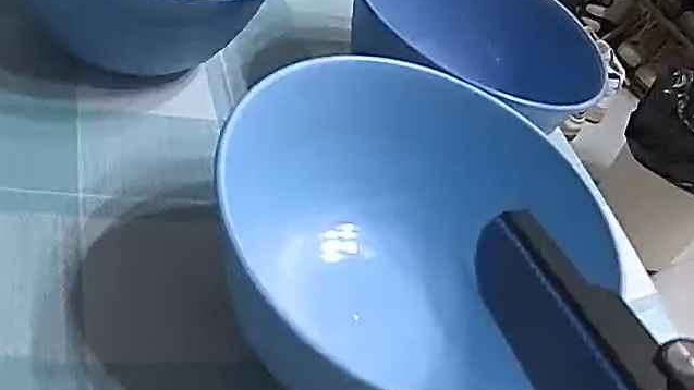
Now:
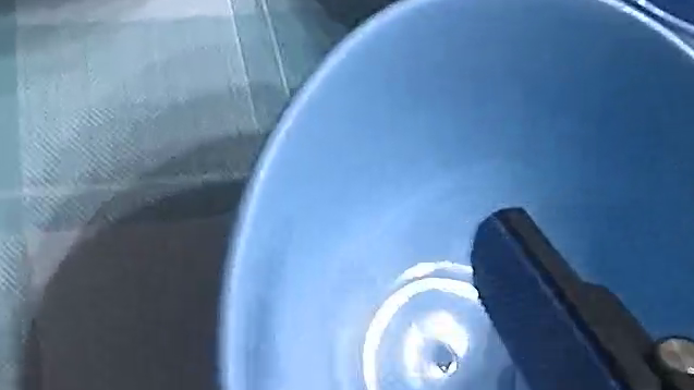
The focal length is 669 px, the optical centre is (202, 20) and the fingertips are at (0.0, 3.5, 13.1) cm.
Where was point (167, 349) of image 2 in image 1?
[168, 292]
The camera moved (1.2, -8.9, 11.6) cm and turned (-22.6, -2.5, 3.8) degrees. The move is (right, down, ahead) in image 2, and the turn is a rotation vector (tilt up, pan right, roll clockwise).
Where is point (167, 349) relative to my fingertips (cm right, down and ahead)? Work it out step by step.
In image 1: (168, 292)
Lens distortion: large, but it has little effect on this depth
Corrected for the turn = (168, 292) rotated by (22.6, 2.5, -3.8) degrees = (207, 15)
Shift in y = 15 - 349 = -334 px
Pixels from centre = 15 - 20 = -5 px
Depth = (focal length × move down - pixels from centre × move ahead) / shift = (669 × (-8.9) - (-5) × 11.6) / (-334) = (-5954.1 - (-58)) / (-334) = -5896.1 / (-334) = 17.7 cm
Right of the camera ≈ -1.0 cm
Down from the camera ≈ 9.6 cm
Offset = (right, down, depth) - fingertips = (-1.0, 9.6, 17.7) - (0.0, 3.5, 13.1) = (-1.0, 6.1, 4.6) cm
Between the fingers? no
